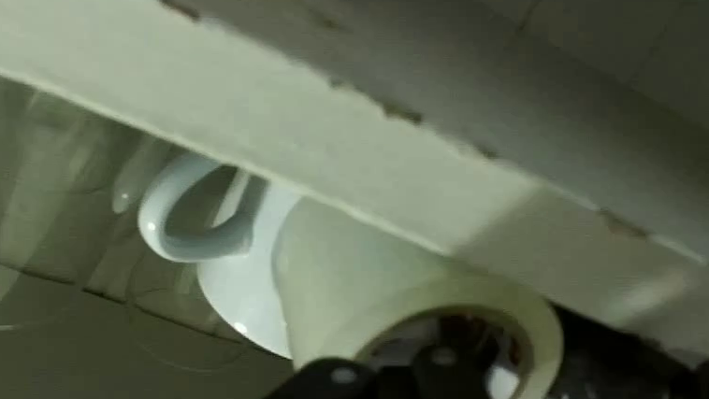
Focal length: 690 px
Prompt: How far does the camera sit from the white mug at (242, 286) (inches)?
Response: Looks like 9.5 inches.

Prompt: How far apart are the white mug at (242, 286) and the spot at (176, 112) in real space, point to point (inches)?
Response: ~5.6 inches

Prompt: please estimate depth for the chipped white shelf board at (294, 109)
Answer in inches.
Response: 4.2 inches, roughly.

